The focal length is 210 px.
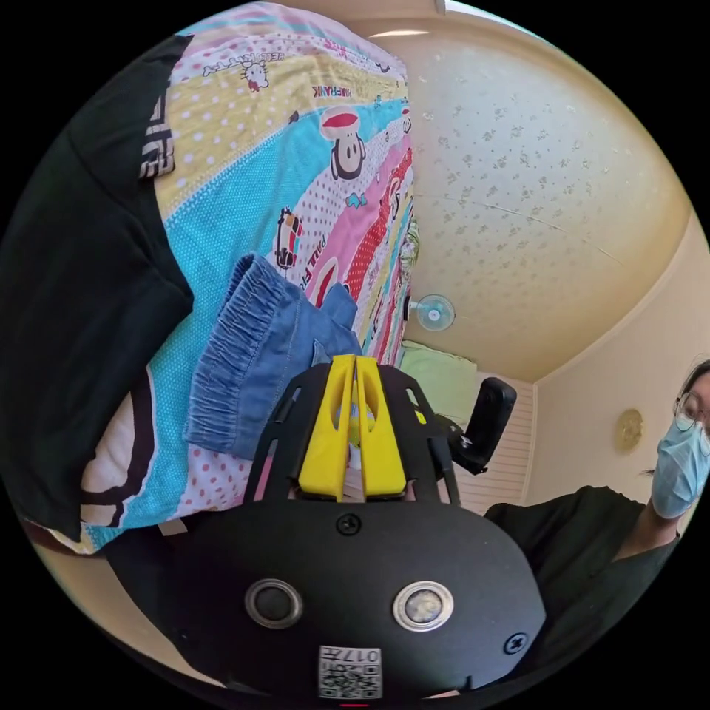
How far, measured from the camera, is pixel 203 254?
136 mm

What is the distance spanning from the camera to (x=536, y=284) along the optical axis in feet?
4.47

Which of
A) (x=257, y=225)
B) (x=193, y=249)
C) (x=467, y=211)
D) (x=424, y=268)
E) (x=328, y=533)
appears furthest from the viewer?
(x=424, y=268)

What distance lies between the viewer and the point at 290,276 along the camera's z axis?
11.00 inches

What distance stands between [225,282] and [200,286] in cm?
3.1

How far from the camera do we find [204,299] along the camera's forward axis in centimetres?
15.3

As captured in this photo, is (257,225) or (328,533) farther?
(257,225)

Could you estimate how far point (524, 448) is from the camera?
2.35 metres

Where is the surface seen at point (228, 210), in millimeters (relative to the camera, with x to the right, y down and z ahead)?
(-125, -145, 142)

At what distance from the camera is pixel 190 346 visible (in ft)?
0.49

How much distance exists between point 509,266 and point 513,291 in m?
0.29

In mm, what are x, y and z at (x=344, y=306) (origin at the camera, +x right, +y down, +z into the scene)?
(-34, -124, 451)

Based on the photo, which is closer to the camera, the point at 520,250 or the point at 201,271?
the point at 201,271

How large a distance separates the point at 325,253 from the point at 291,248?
4.64 inches

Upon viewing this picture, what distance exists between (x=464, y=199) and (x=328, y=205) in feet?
4.38

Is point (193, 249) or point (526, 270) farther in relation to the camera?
point (526, 270)

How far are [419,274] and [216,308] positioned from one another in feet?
6.28

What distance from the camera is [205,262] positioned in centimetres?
14.2

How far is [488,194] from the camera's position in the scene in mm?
940

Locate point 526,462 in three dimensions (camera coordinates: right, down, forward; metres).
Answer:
(2.465, 1.473, 2.263)

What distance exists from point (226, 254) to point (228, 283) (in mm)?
30

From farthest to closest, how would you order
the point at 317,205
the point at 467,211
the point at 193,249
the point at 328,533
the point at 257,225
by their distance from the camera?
1. the point at 467,211
2. the point at 317,205
3. the point at 257,225
4. the point at 193,249
5. the point at 328,533

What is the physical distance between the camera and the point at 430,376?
267.1cm
